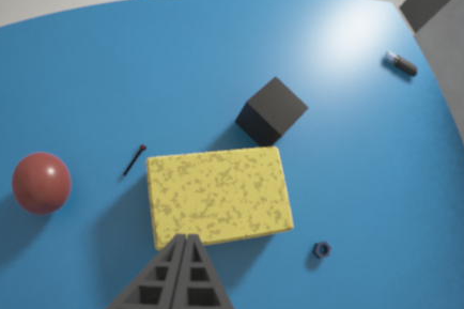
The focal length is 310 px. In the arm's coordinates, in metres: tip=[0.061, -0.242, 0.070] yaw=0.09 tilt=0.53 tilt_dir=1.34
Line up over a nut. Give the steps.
Nut: at (325, 247)
Where the gripper would land: (176, 247)
Error right in the image ≈ 0.119 m
Error up in the image ≈ -0.003 m
Image right, in the arm's axes = (cos(yaw), sin(yaw)) = (cos(0.09), sin(0.09)) = (0.996, 0.090)
Image up, in the arm's axes = (-sin(yaw), cos(yaw)) = (-0.090, 0.996)
Move = error right × image right + error up × image up = 0.119 × (0.996, 0.090) + (-0.003) × (-0.090, 0.996) = (0.119, 0.008) m
Target = tip + move = (0.061, -0.242) + (0.119, 0.008) = (0.180, -0.234) m
Length of the move = √(0.119² + 0.008²) = 0.119 m
Lined up before the move (within 0.02 m)? 0.119 ≥ 0.02, so no
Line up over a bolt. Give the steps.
Bolt: at (135, 158)
Where the gripper would land: (176, 247)
Error right in the image ≈ -0.030 m
Error up in the image ≈ 0.064 m
Image right, in the arm's axes = (cos(yaw), sin(yaw)) = (cos(0.09), sin(0.09)) = (0.996, 0.090)
Image up, in the arm's axes = (-sin(yaw), cos(yaw)) = (-0.090, 0.996)
Move = error right × image right + error up × image up = -0.030 × (0.996, 0.090) + 0.064 × (-0.090, 0.996) = (-0.036, 0.061) m
Target = tip + move = (0.061, -0.242) + (-0.036, 0.061) = (0.025, -0.181) m
Length of the move = √((-0.036)² + 0.061²) = 0.071 m
Lined up before the move (within 0.02 m)? 0.071 ≥ 0.02, so no
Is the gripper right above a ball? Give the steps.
Ball: at (41, 183)
Where the gripper would land: (176, 247)
Error right in the image ≈ -0.086 m
Error up in the image ≈ 0.033 m
Image right, in the arm's axes = (cos(yaw), sin(yaw)) = (cos(0.09), sin(0.09)) = (0.996, 0.090)
Image up, in the arm's axes = (-sin(yaw), cos(yaw)) = (-0.090, 0.996)
Move = error right × image right + error up × image up = -0.086 × (0.996, 0.090) + 0.033 × (-0.090, 0.996) = (-0.089, 0.025) m
Target = tip + move = (0.061, -0.242) + (-0.089, 0.025) = (-0.028, -0.217) m
Length of the move = √((-0.089)² + 0.025²) = 0.092 m
Lined up (within 0.02 m)? 0.092 ≥ 0.02, so no
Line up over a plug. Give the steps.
Plug: at (401, 63)
Where the gripper would land: (176, 247)
Error right in the image ≈ 0.256 m
Error up in the image ≈ 0.196 m
Image right, in the arm's axes = (cos(yaw), sin(yaw)) = (cos(0.09), sin(0.09)) = (0.996, 0.090)
Image up, in the arm's axes = (-sin(yaw), cos(yaw)) = (-0.090, 0.996)
Move = error right × image right + error up × image up = 0.256 × (0.996, 0.090) + 0.196 × (-0.090, 0.996) = (0.237, 0.218) m
Target = tip + move = (0.061, -0.242) + (0.237, 0.218) = (0.298, -0.024) m
Length of the move = √(0.237² + 0.218²) = 0.322 m
Lined up before the move (within 0.02 m)? 0.322 ≥ 0.02, so no
